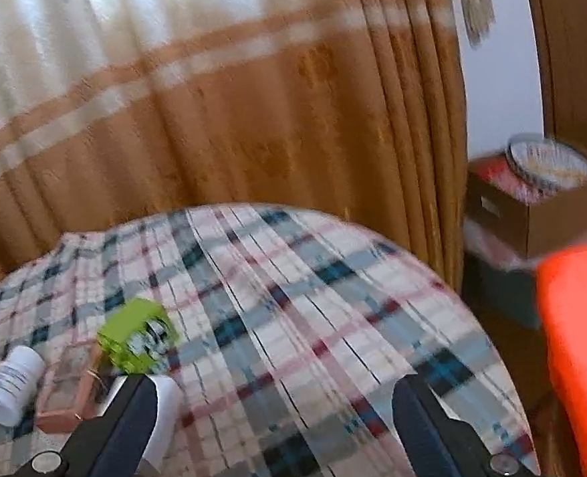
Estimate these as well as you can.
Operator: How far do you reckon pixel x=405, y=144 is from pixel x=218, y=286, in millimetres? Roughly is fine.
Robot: Around 547 mm.
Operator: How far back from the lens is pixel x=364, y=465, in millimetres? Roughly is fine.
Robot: Around 148 mm.
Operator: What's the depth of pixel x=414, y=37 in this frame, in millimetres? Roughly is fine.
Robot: Around 675 mm.
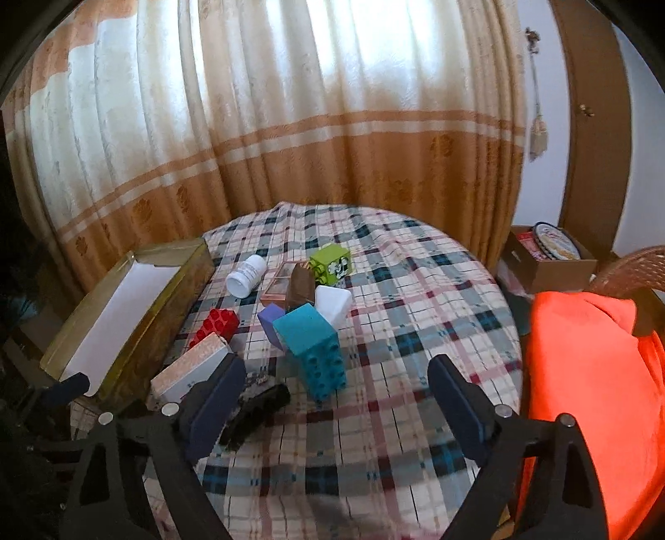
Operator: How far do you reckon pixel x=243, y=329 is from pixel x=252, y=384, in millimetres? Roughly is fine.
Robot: Around 99 mm.
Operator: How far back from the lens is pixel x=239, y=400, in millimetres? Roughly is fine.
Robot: Around 163 mm.
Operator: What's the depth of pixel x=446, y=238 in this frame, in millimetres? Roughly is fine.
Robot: Around 333 mm.
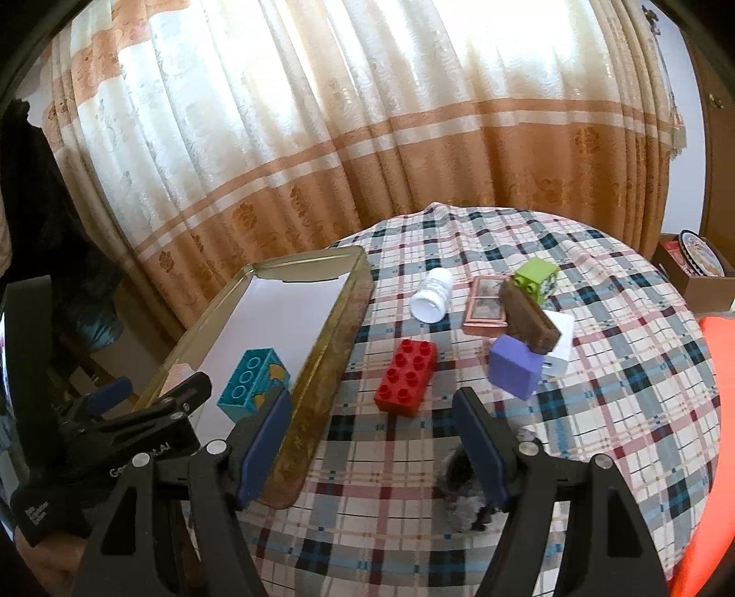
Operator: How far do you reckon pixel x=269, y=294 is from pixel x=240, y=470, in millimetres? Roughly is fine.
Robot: Around 345 mm.
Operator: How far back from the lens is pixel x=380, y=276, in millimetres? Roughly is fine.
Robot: Around 366 mm.
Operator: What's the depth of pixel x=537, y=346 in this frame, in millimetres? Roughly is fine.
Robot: Around 160 mm.
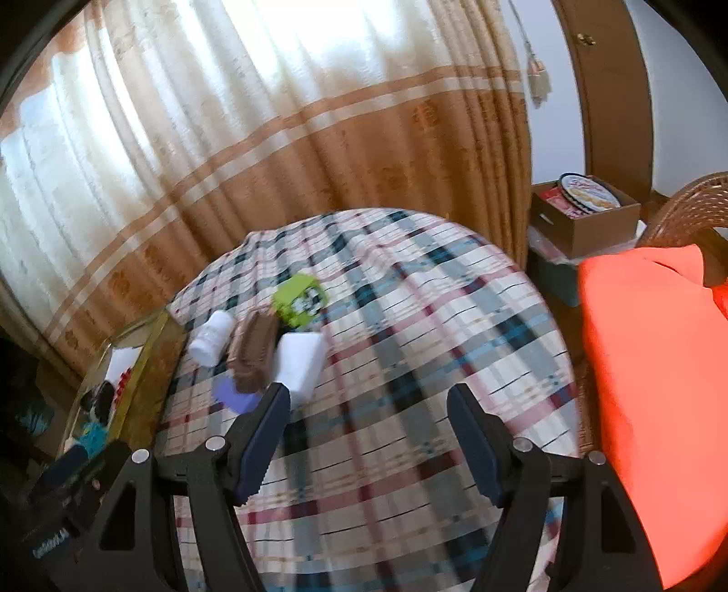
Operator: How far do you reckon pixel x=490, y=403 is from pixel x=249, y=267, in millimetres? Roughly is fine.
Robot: Around 364 mm.
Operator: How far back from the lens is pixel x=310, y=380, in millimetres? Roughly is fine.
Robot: Around 192 mm.
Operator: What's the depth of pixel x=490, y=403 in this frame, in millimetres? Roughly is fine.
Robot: Around 139 mm.
